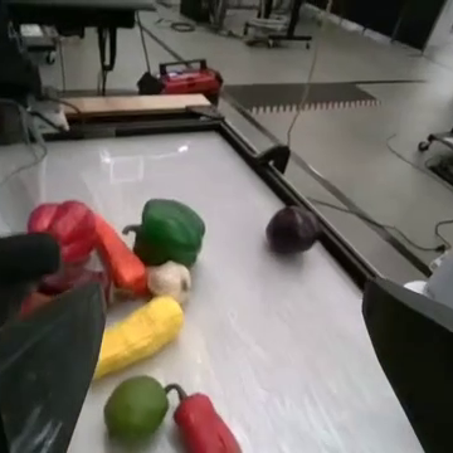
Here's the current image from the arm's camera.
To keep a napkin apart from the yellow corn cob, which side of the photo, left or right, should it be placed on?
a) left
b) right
b) right
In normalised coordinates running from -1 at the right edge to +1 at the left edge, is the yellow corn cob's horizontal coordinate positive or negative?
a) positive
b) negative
a) positive
